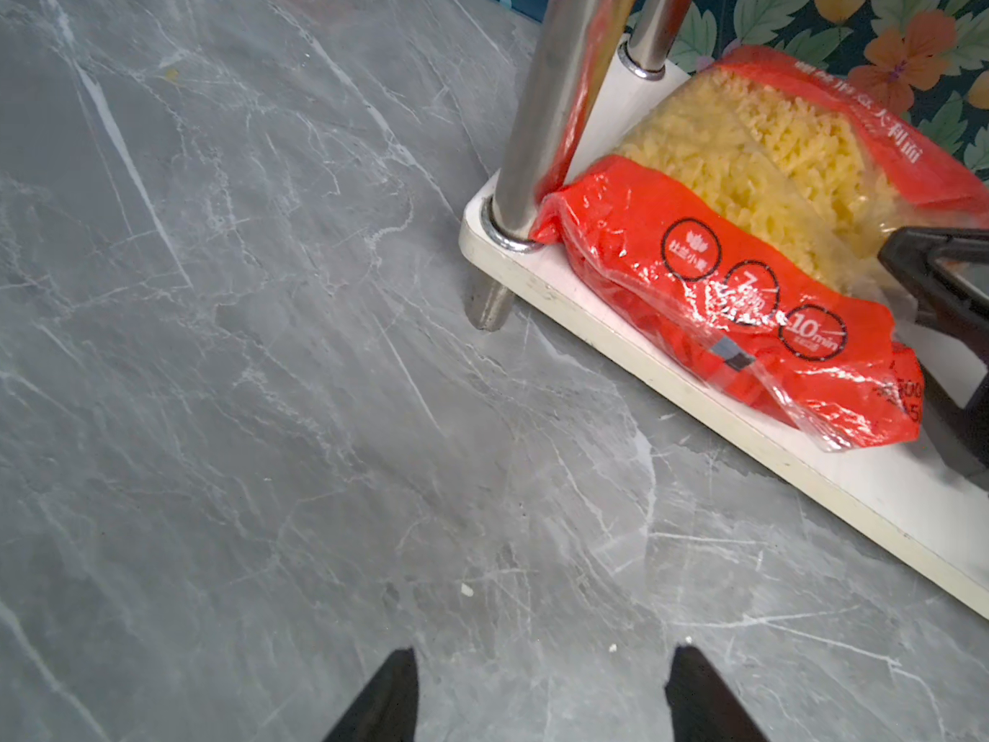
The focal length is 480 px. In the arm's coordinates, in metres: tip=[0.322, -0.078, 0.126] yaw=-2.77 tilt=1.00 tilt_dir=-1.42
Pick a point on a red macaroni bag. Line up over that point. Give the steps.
Red macaroni bag: pixel (730, 276)
Where the gripper would land: (449, 682)
Offset right in the picture ≈ 0.072 m
Offset up in the picture ≈ 0.120 m
Picture right, in the arm's axes = (cos(yaw), sin(yaw)) = (cos(-2.77), sin(-2.77)) = (-0.932, -0.363)
Picture up, in the arm's axes = (-sin(yaw), cos(yaw)) = (0.363, -0.932)
Move = offset right · picture right + offset up · picture up = 0.072 · (-0.932, -0.363) + 0.120 · (0.363, -0.932) = (-0.024, -0.138) m
New position = tip + move = (0.322, -0.078) + (-0.024, -0.138) = (0.298, -0.216) m
Distance to move = √((-0.024)² + (-0.138)²) = 0.140 m
Lined up before moving (within 0.02 m)? 0.140 ≥ 0.02, so no
